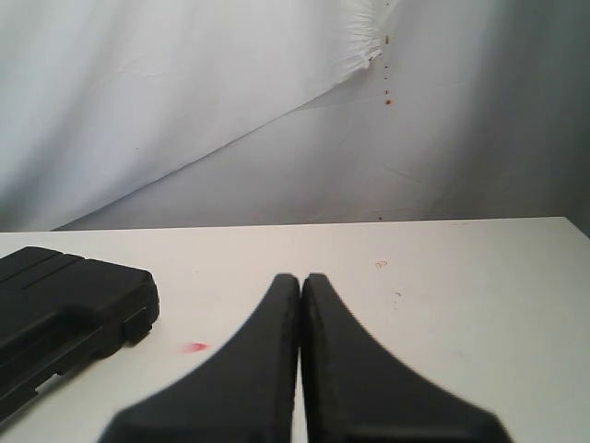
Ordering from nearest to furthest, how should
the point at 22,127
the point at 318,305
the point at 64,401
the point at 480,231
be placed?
1. the point at 318,305
2. the point at 64,401
3. the point at 480,231
4. the point at 22,127

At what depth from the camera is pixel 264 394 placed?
62 millimetres

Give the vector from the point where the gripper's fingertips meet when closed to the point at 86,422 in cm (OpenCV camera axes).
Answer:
(-17.2, 14.6, 25.6)

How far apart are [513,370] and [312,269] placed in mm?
252

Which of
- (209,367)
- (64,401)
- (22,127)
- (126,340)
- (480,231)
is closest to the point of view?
(209,367)

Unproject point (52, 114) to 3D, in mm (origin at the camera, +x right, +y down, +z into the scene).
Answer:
(-473, -171, 895)

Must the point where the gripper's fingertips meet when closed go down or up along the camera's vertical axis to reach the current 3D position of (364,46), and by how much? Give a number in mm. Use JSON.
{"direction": "up", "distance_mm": 316}

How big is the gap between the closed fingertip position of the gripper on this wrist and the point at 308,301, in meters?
0.024

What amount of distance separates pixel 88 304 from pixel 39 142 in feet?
2.014

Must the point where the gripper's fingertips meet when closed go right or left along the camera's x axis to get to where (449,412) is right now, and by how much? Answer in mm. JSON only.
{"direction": "right", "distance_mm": 18}

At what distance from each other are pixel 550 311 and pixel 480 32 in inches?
21.74

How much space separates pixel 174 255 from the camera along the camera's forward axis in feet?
2.097

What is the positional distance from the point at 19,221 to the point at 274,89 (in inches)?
24.71

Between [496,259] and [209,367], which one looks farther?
[496,259]

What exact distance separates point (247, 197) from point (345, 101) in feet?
0.936

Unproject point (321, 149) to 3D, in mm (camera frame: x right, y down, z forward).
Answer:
(55, -109, 921)

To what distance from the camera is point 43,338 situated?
0.420 metres

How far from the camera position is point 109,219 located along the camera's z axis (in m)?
0.996

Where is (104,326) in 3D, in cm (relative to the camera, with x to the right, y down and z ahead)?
(-17.9, 11.7, 43.3)

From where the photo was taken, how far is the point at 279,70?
33.83 inches

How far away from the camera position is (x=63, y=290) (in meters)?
0.464

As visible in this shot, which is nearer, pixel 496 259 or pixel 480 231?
pixel 496 259

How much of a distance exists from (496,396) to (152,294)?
339 mm

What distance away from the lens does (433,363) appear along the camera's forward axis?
1.361 ft

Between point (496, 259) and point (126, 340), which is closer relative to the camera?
point (126, 340)

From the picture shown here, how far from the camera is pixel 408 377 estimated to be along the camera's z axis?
6.9 cm

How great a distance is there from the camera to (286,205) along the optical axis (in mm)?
975
